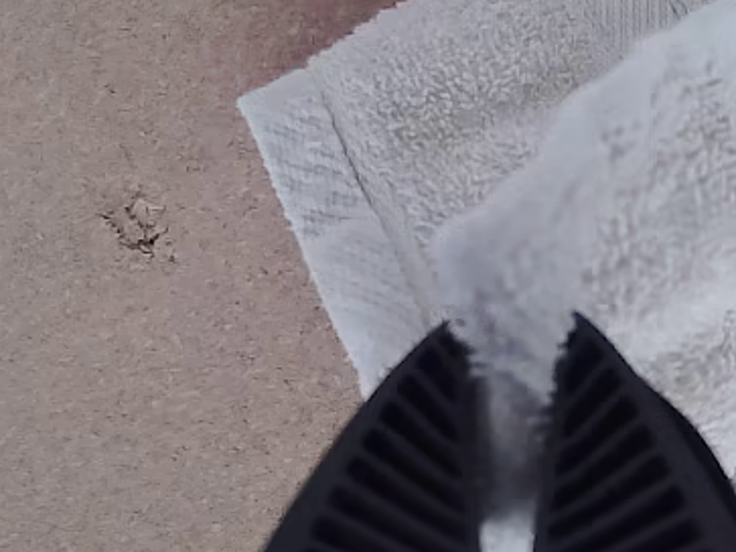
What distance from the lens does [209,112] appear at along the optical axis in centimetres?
24.6

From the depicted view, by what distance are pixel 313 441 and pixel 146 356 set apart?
4.2 cm

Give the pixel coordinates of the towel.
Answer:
[445,65]

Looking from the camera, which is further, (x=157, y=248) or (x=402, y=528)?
(x=157, y=248)

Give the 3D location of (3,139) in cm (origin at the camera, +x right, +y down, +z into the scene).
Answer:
(-8.9, -3.2, 25.2)

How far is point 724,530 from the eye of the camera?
0.089 meters

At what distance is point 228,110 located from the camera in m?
0.245

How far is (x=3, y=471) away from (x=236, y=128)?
0.323 feet

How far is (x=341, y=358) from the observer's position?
9.40 inches

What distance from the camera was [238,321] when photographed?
0.242 m

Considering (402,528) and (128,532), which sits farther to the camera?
(128,532)

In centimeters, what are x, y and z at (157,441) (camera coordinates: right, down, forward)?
(-4.8, 3.7, 24.2)

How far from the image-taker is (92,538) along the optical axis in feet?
0.798

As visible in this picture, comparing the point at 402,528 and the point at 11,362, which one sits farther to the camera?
the point at 11,362

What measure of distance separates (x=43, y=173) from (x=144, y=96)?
30 mm

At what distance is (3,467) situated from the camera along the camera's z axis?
24.7cm

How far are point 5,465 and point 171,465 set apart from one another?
0.043m

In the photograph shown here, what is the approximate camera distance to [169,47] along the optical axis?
248 mm
